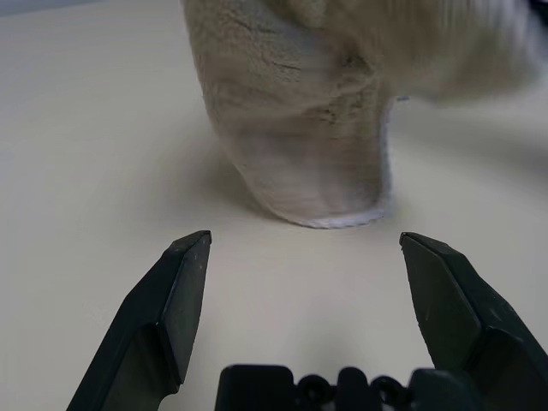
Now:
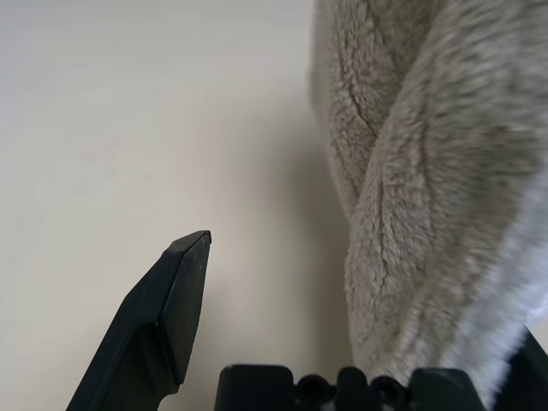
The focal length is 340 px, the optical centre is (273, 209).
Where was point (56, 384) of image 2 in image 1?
[85, 328]
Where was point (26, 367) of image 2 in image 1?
[55, 324]
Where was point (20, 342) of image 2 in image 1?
[41, 311]
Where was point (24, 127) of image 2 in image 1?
out of view
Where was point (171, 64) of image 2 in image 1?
[98, 100]
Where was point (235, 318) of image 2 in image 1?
[214, 254]
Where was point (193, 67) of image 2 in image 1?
[119, 99]
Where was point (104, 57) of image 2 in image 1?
[31, 103]
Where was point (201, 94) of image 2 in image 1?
[134, 118]
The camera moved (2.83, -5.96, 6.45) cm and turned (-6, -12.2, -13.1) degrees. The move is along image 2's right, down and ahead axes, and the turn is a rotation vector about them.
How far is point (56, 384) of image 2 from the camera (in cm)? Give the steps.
In image 1: (85, 328)
Lens distortion: small
With the camera's turn undone = (85, 328) rotated by (6, 12.2, 13.1) degrees = (158, 248)
Disparity in y = 248 - 384 = -136 px
Pixels from centre = 248 - 209 = 39 px
Depth = (focal length × move down - pixels from centre × move ahead) / disparity = (340 × (-5.96) - 39 × 6.45) / (-136) = (-2026.4 - 251.55) / (-136) = -2277.95 / (-136) = 16.7 cm
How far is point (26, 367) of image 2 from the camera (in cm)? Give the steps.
In image 1: (55, 324)
Lens distortion: small
With the camera's turn undone = (55, 324) rotated by (6, 12.2, 13.1) degrees = (136, 238)
Disparity in y = 238 - 367 = -129 px
Pixels from centre = 238 - 209 = 29 px
Depth = (focal length × move down - pixels from centre × move ahead) / disparity = (340 × (-5.96) - 29 × 6.45) / (-129) = (-2026.4 - 187.05) / (-129) = -2213.45 / (-129) = 17.2 cm
